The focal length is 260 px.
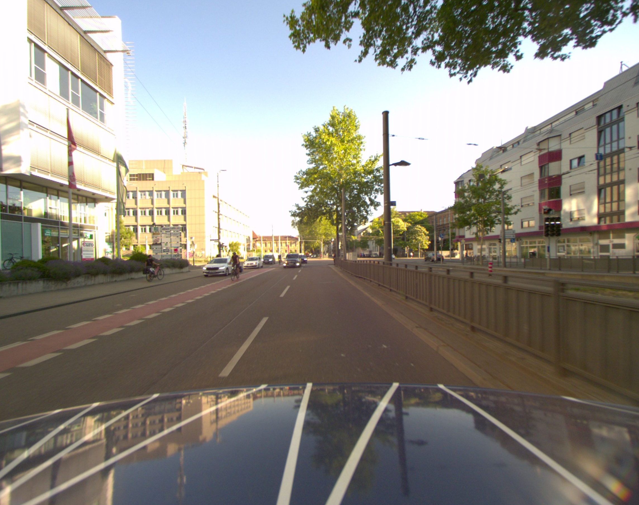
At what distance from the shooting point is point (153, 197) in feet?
223

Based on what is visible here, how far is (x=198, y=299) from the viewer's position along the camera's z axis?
9.72 m

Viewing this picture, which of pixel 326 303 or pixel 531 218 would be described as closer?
pixel 326 303

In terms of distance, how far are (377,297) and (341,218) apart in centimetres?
1738

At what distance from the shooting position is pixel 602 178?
25897 mm

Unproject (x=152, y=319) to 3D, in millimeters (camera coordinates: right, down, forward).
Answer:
(-4677, 1851, 6899)

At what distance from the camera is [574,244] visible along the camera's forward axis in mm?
28251

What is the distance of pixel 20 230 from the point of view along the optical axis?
59.2 ft

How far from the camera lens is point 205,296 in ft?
34.7

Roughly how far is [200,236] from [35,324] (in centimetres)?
5676

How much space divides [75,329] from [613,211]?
132ft

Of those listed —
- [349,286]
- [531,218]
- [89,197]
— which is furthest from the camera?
[531,218]

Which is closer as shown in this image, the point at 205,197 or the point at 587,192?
the point at 587,192

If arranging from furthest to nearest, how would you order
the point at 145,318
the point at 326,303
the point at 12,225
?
the point at 12,225 → the point at 326,303 → the point at 145,318

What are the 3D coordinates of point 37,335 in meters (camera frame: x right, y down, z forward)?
(-6.54, 1.93, 5.62)

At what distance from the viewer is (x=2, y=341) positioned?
5.27 meters

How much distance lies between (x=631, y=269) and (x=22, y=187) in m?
39.5

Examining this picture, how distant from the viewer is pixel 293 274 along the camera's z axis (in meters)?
19.3

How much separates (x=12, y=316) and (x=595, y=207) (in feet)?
136

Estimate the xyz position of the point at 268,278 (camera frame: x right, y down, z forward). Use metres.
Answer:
(-3.44, 1.77, 16.91)

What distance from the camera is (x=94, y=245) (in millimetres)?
24444

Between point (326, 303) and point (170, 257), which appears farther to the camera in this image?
point (170, 257)

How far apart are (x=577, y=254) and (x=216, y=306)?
36.2m
